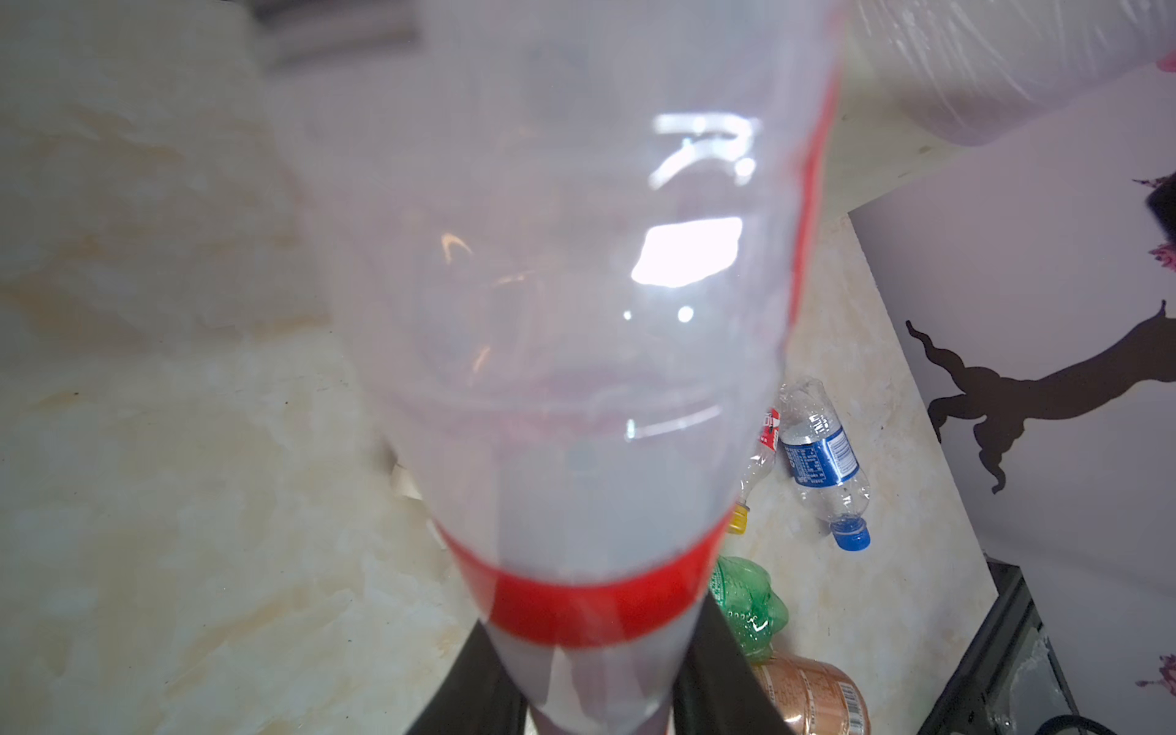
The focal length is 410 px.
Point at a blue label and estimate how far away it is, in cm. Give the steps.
Pixel: (822, 463)
Edge pixels: (816, 442), (827, 486)
Size in the image = √((827 - 816)² + (486 - 442)²) = 45 px
Physical size ≈ 4.0 cm
Depth = focal length · physical size / size in the image = 410 · 4.0 / 45 = 36.4 cm
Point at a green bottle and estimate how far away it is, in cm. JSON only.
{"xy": [753, 608], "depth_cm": 28.6}
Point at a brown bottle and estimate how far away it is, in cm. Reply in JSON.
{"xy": [818, 700], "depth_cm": 29.2}
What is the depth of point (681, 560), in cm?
19.6
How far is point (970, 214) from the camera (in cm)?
55.4
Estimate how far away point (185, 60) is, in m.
0.254
